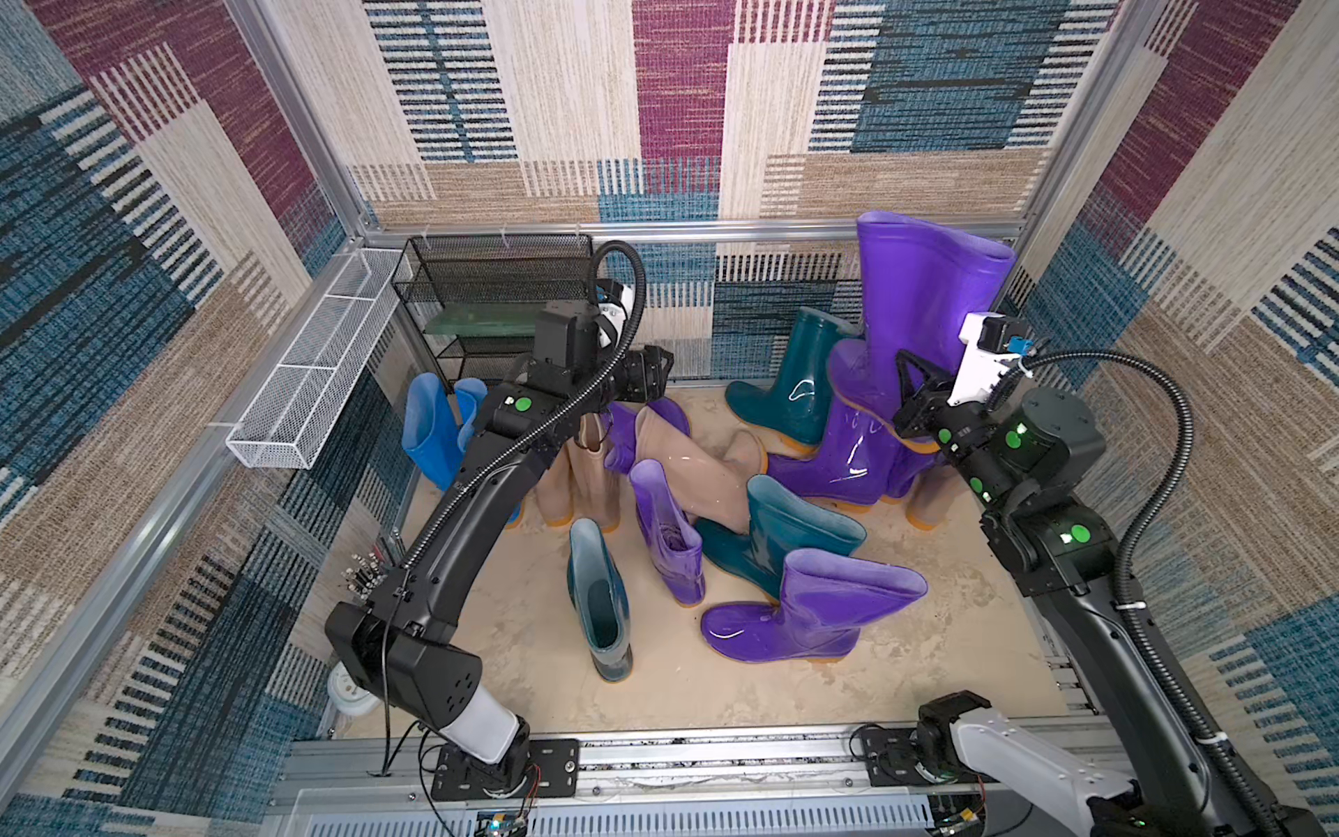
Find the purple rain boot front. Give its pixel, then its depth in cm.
(851, 586), 63.7 cm
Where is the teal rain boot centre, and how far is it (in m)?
(783, 520), 0.712 m
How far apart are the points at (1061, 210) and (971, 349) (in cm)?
61.7
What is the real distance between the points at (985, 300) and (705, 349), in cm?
73.7
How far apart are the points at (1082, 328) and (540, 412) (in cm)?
87.7
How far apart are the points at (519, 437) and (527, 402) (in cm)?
5.0
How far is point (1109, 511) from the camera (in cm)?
81.7
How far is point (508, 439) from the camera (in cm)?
48.7
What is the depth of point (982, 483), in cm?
50.5
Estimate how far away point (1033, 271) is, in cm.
97.1
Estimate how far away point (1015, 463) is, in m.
0.463
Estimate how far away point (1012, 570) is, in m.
0.465
